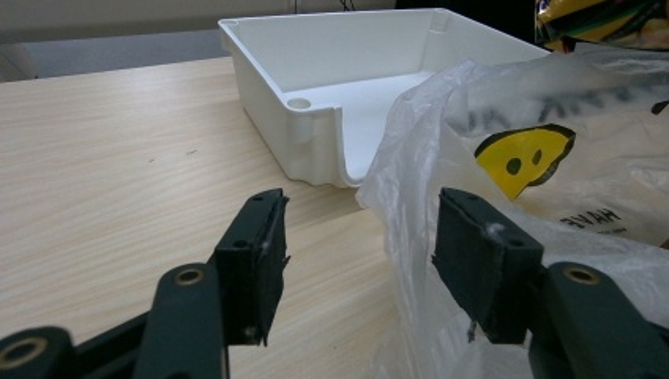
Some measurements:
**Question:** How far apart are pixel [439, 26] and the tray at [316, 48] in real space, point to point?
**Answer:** The distance is about 6.9 in.

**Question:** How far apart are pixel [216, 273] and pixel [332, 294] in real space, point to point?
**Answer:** The distance is about 6.0 in.

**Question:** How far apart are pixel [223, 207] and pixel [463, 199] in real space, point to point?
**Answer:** The distance is about 8.0 in.

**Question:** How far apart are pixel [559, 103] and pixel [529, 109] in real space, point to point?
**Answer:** The distance is about 0.8 in.

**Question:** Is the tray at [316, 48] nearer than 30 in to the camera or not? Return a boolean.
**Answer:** True

